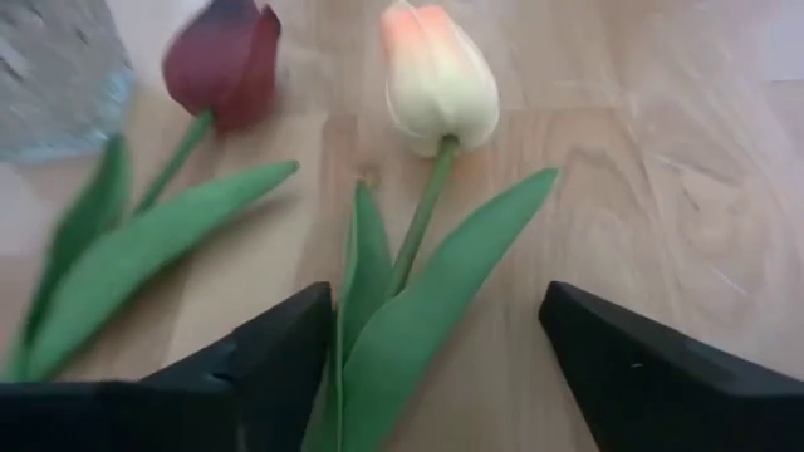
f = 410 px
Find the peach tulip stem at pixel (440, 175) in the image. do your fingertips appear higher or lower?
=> lower
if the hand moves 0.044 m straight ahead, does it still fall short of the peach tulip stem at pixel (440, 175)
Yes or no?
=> no
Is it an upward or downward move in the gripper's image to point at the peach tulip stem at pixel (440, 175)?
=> up
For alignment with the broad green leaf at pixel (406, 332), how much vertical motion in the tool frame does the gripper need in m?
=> 0.002 m down
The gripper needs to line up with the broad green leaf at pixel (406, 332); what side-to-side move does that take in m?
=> 0.010 m to the left
